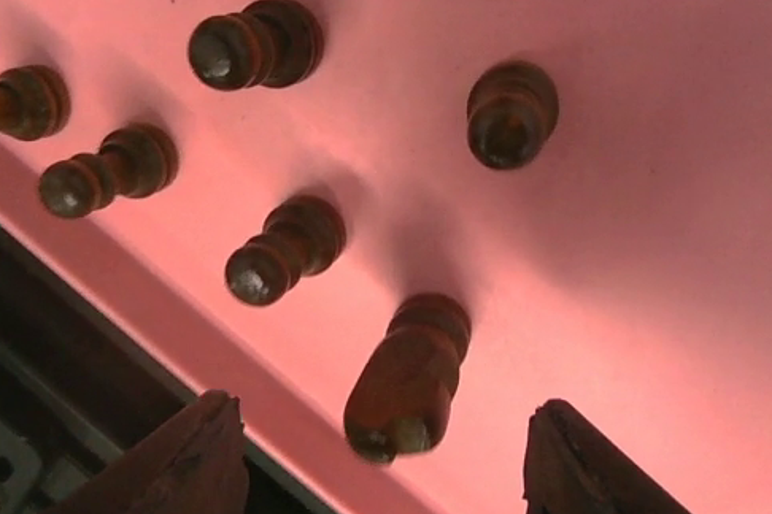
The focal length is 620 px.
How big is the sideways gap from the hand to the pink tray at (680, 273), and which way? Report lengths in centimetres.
Best guess: 5.2 centimetres right.
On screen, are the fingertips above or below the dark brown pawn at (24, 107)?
In the photo, the fingertips are below the dark brown pawn at (24, 107).
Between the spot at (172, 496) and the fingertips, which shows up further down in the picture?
The spot at (172, 496) is further down in the picture.
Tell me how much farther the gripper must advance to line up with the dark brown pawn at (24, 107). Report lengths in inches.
About 2.0 inches.
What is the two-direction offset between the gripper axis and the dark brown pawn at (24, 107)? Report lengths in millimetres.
Move 75 millimetres left and 36 millimetres up.
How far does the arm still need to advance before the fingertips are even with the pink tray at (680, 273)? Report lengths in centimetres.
Around 2.5 centimetres forward.
